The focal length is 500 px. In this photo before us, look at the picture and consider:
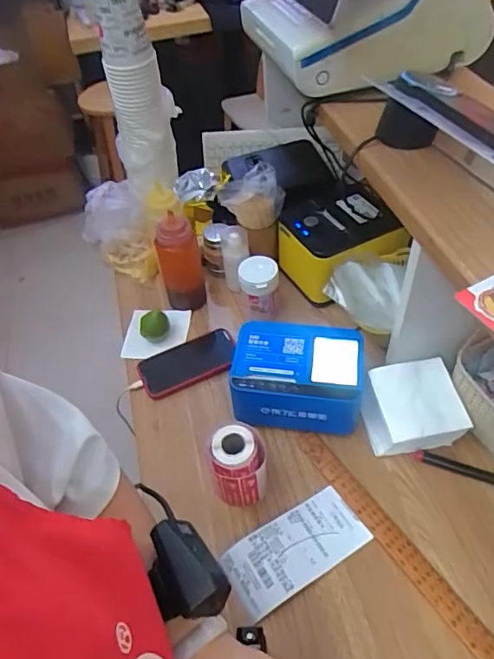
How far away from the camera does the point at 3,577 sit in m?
0.23

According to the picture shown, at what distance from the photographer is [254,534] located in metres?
0.59

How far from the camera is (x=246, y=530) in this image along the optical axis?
60.5 cm

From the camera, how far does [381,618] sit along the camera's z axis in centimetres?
53.7

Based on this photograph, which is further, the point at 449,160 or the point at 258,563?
the point at 449,160

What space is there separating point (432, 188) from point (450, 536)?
41.9 centimetres

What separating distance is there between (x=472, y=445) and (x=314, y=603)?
28.7 centimetres

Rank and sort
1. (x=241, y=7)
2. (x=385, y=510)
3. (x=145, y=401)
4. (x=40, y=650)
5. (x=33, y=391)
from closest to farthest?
(x=40, y=650) → (x=33, y=391) → (x=385, y=510) → (x=145, y=401) → (x=241, y=7)

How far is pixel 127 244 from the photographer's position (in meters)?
1.03

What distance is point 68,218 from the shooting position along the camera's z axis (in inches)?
93.93

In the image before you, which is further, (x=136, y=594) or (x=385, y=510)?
(x=385, y=510)

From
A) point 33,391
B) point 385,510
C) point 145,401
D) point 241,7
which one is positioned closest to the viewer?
point 33,391

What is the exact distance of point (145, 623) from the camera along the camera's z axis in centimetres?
30.0

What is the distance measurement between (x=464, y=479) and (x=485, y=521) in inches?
2.61

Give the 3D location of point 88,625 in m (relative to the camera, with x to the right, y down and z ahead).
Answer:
(-0.082, 0.154, 0.260)

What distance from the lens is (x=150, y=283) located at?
3.369 feet

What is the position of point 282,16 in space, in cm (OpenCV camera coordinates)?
(6.1, -54.0, 85.9)

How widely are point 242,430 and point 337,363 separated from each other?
154 millimetres

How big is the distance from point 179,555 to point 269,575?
9.83 inches

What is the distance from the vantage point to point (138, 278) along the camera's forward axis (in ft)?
3.38

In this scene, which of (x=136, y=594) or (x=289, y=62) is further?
(x=289, y=62)

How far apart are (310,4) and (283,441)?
601 millimetres

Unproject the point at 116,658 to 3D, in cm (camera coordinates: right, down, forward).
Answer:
(-7.0, 17.7, 26.9)
